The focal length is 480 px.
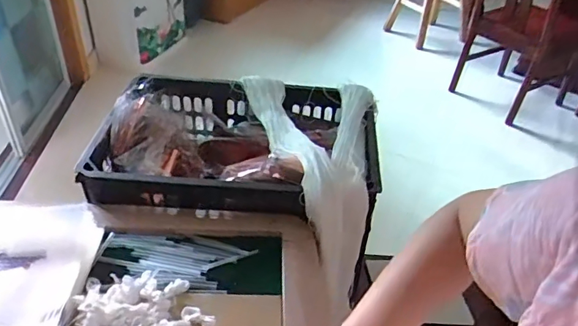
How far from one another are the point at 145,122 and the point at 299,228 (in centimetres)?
32.2

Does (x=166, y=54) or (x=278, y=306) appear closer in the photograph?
(x=278, y=306)

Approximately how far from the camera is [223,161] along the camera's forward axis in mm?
856

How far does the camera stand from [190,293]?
58.3 cm

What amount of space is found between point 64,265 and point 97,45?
7.713 feet

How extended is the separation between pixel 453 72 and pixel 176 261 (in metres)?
2.46

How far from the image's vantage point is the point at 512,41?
2641 millimetres

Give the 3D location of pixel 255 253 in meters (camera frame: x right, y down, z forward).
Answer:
(-0.046, 0.122, 0.640)

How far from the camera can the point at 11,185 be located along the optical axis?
1.97 meters

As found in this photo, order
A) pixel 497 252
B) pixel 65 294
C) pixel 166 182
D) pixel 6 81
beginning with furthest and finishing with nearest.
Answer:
pixel 6 81 → pixel 166 182 → pixel 65 294 → pixel 497 252

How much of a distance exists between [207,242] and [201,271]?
0.169ft

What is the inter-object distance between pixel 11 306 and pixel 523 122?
2.47 metres

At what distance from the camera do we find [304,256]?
693mm

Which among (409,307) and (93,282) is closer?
(409,307)

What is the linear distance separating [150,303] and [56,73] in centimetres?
214.4

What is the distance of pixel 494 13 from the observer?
256.7 cm

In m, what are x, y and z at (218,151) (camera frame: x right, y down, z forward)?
(-0.125, -0.020, 0.849)

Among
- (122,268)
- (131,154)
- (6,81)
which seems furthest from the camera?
(6,81)

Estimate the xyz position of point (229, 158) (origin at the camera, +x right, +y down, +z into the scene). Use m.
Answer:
(-0.106, -0.008, 0.853)

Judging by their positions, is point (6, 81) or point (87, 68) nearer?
point (6, 81)

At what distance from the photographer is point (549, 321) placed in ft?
1.11

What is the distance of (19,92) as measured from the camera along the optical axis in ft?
6.71

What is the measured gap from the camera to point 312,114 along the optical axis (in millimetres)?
922
